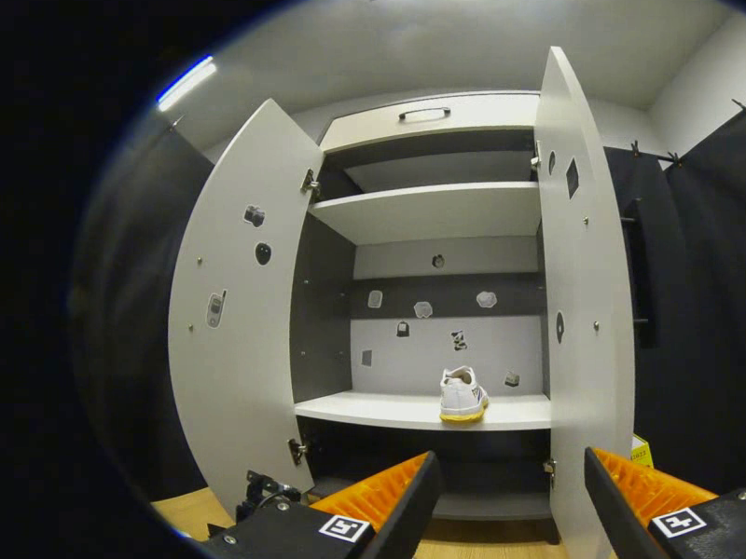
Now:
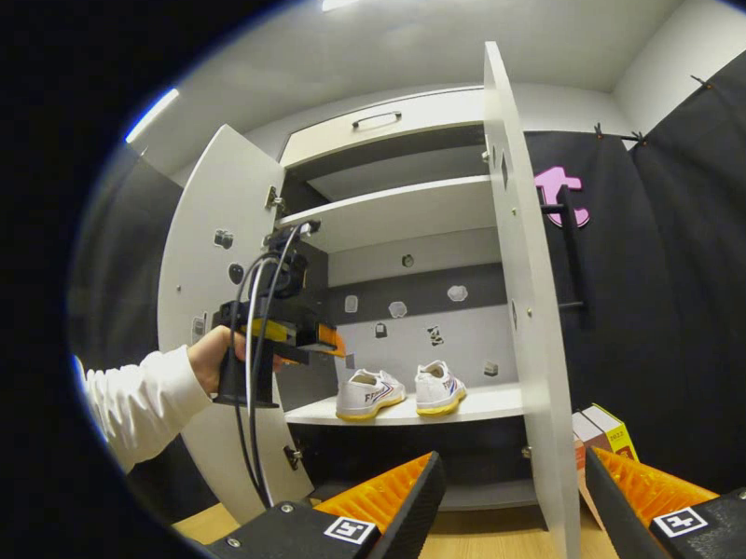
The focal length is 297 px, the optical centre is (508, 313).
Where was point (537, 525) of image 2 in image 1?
[545, 539]
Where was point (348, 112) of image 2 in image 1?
[394, 103]
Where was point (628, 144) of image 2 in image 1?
[663, 165]
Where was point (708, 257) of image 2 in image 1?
[734, 283]
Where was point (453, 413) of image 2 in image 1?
[479, 421]
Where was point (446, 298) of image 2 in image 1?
[474, 303]
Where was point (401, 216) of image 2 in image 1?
[439, 215]
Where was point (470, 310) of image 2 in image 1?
[497, 318]
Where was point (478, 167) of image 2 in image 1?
[523, 173]
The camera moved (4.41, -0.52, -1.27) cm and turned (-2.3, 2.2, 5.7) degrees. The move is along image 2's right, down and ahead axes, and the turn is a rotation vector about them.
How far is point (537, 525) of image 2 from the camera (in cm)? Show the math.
In image 1: (545, 539)
Lens distortion: too large to triangulate
Depth ≈ 47.2 cm
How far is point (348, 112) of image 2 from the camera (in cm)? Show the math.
In image 1: (394, 103)
Lens distortion: too large to triangulate
Depth ≈ 52.4 cm
